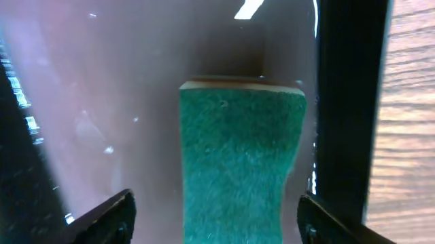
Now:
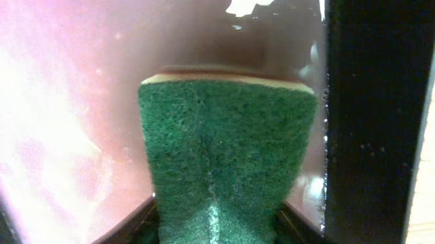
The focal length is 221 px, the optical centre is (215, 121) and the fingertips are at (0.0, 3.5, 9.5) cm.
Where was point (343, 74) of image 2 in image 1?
[329, 70]
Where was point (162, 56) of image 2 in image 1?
[181, 57]
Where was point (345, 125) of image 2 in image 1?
[329, 118]
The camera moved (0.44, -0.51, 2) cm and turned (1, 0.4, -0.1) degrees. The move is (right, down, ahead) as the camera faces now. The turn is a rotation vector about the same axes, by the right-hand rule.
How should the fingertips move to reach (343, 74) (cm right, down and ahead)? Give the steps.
Match in image 1: (329, 70)
Lens distortion: small
With the camera's turn undone = (329, 70) rotated by (-1, -0.4, 0.1) degrees = (327, 74)
Parallax in x = 327 - 343 = -16 px
Pixels from centre = 327 - 215 = 112 px
Depth = (focal length * move right - pixels from centre * move ahead) / parallax = (221 * 0.44 - 112 * 2) / (-16) = (97.24 - 224) / (-16) = -126.76 / (-16) = 7.9 cm
Right of the camera = (x - centre x) * depth / focal length = (343 - 215) * 7.9 / 221 = 4.6 cm
Down from the camera = (y - centre y) * depth / focal length = (74 - 121) * 7.9 / 221 = -1.7 cm
From the fingertips = (right, down, depth) - fingertips = (4.6, -1.7, 7.9) - (0.0, 3.5, 9.5) = (4.6, -5.2, -1.6) cm
Is that point where the fingertips would close? no
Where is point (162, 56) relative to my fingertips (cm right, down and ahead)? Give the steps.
Match in image 1: (181, 57)
Lens distortion: small
With the camera's turn undone = (181, 57) rotated by (-1, -0.4, 0.1) degrees = (180, 61)
Parallax in x = 180 - 162 = 18 px
Pixels from centre = 180 - 215 = -35 px
Depth = (focal length * move right - pixels from centre * move ahead) / parallax = (221 * 0.44 - (-35) * 2) / 18 = (97.24 - (-70)) / 18 = 167.24 / 18 = 9.3 cm
Right of the camera = (x - centre x) * depth / focal length = (162 - 215) * 9.3 / 221 = -2.2 cm
Down from the camera = (y - centre y) * depth / focal length = (56 - 121) * 9.3 / 221 = -2.7 cm
From the fingertips = (right, down, depth) - fingertips = (-2.2, -2.7, 9.3) - (0.0, 3.5, 9.5) = (-2.2, -6.2, -0.2) cm
Is that point where the fingertips would close? no
